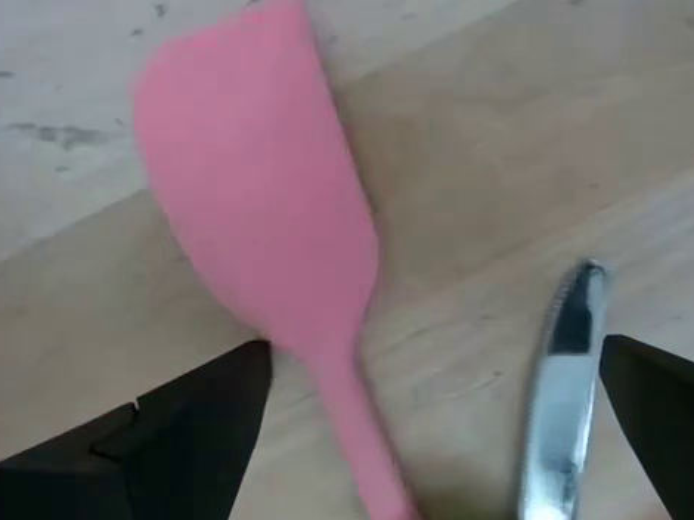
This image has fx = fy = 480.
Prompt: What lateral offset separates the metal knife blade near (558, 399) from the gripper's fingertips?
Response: Probably 1.3 inches to the right.

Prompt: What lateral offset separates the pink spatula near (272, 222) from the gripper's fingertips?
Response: Probably 1.3 inches to the left.

